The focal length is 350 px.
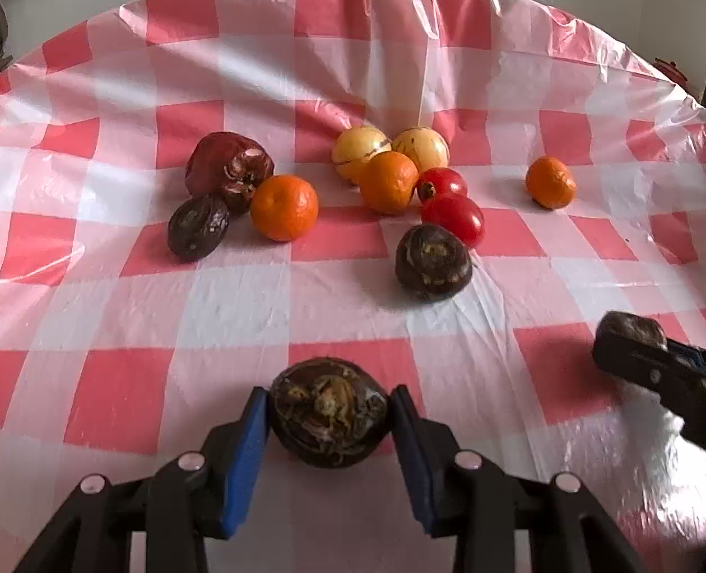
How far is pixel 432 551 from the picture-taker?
0.306ft

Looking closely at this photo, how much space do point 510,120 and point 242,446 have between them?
1.015 ft

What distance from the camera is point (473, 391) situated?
0.459ft

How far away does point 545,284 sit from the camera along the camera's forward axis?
190 mm

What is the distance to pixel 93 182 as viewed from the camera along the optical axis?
0.638ft

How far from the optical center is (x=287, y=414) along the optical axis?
102mm

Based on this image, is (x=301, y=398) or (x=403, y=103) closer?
(x=301, y=398)

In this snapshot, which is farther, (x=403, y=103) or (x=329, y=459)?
(x=403, y=103)

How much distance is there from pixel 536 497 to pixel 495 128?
0.287m

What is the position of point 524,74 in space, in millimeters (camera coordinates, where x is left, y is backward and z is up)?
(-144, -222, 178)

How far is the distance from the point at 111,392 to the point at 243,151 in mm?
155

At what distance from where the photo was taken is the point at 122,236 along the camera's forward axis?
21.1 cm

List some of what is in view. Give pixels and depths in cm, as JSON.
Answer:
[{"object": "single orange", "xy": [551, 182], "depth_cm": 23.0}, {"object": "small dark fruit", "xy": [198, 225], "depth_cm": 17.9}, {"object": "wrinkled brown fruit", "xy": [329, 419], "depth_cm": 10.0}, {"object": "larger dark red fruit", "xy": [228, 168], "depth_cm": 19.1}, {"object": "tablecloth", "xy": [108, 307], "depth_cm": 16.5}]

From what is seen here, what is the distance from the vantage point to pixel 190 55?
0.191 meters

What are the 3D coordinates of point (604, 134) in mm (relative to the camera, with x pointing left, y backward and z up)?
(-248, -247, 153)

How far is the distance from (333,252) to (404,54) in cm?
15.7

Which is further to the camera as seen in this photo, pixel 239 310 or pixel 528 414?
pixel 239 310

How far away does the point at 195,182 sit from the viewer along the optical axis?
203 millimetres
